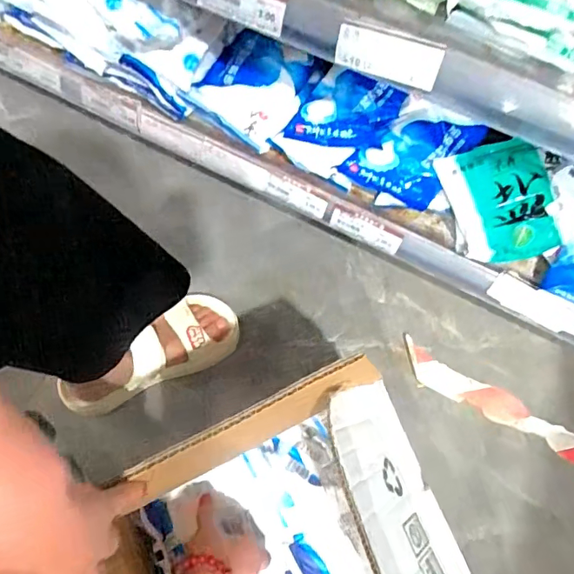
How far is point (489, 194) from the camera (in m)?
0.53
